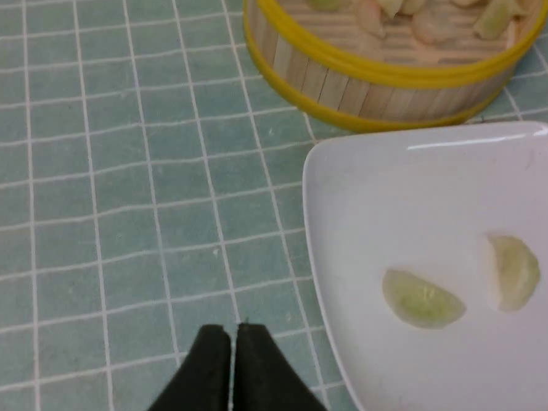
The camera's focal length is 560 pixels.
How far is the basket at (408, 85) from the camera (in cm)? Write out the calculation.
Actual size ≈ 21.3 cm
Opposite edges: (256, 65), (516, 65)
Apparent size = 516 - 256 = 260 px
Distance from the camera = focal length * actual size / apparent size = 560 * 21.3 / 260 = 45.9 cm
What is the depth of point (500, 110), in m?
0.505
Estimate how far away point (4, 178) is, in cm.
44.8
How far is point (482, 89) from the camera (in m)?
0.461
